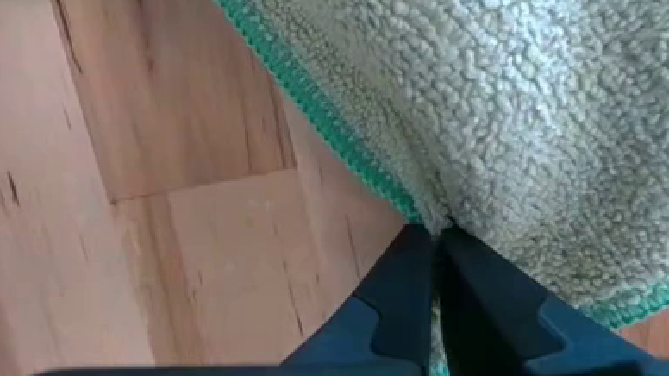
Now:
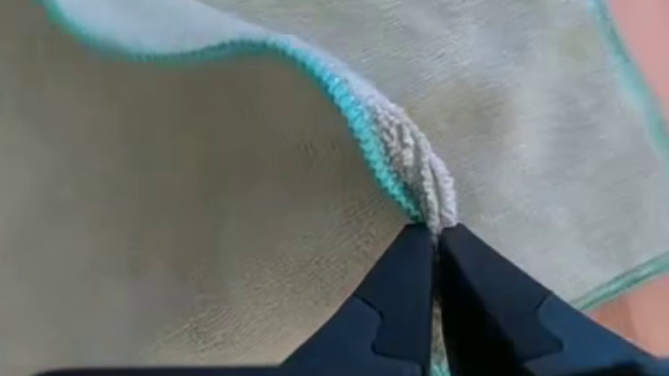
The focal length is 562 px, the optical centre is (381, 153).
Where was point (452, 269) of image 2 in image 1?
on the gripper
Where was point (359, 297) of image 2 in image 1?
on the gripper
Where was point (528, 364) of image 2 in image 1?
on the gripper
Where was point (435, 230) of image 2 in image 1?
on the gripper
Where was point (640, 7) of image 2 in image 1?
out of view
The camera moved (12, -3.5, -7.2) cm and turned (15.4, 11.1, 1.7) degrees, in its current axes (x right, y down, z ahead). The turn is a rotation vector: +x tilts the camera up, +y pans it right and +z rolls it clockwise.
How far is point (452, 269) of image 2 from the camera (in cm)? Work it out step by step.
Same point in image 1: it moves with the camera, so can't triangulate
Depth ≈ 8.6 cm
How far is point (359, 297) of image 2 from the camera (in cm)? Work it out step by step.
Same point in image 1: it moves with the camera, so can't triangulate
Depth ≈ 7.4 cm
